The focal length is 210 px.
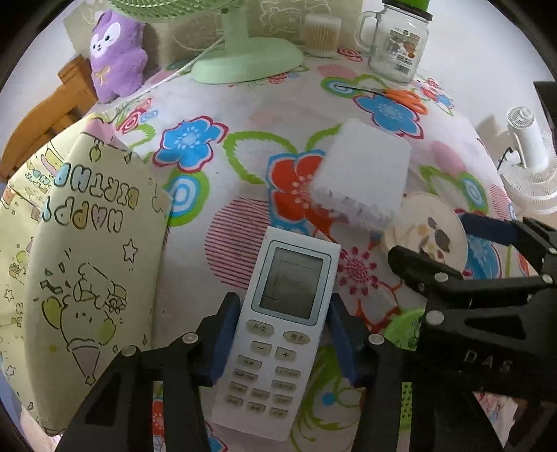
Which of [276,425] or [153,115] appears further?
[153,115]

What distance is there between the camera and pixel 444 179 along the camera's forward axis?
15.4 centimetres

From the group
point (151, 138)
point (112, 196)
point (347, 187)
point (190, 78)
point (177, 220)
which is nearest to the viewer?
point (112, 196)

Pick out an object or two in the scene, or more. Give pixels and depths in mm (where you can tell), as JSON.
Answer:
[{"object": "flowery tablecloth", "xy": [240, 115], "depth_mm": 185}, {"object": "clear plastic box", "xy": [364, 181]}, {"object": "birthday gift bag", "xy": [87, 250]}, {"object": "white remote", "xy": [284, 334], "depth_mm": 101}]

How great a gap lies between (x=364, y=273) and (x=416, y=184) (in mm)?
97

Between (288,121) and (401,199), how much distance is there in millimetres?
126

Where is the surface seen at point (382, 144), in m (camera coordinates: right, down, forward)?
(0.074, -0.072, 0.131)

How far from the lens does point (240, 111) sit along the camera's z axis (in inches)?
7.37

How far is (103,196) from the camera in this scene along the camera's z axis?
0.074 m

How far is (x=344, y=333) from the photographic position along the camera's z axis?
83 millimetres

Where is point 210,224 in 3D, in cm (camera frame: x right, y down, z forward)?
(-4.9, -1.3, 14.4)

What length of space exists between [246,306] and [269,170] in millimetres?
102

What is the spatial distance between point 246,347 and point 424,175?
0.196 meters

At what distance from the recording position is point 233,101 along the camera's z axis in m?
0.195

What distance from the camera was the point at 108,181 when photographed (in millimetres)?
76

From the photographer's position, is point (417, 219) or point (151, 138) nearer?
point (417, 219)

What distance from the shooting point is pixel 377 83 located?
8.36 inches

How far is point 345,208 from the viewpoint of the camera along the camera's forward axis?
0.402 ft
